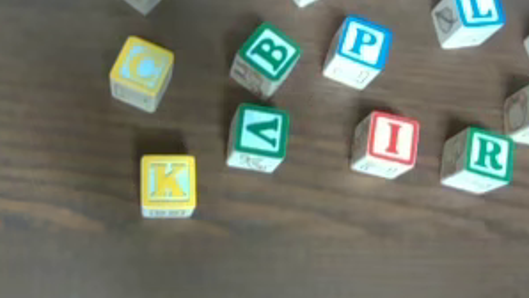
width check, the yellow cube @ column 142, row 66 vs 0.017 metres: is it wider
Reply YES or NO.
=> YES
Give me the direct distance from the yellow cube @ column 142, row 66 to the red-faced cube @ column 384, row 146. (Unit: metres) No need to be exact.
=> Approximately 0.15 metres
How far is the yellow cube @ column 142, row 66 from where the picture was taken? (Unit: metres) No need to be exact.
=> Approximately 0.34 metres
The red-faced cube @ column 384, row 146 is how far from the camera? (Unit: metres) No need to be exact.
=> Approximately 0.34 metres
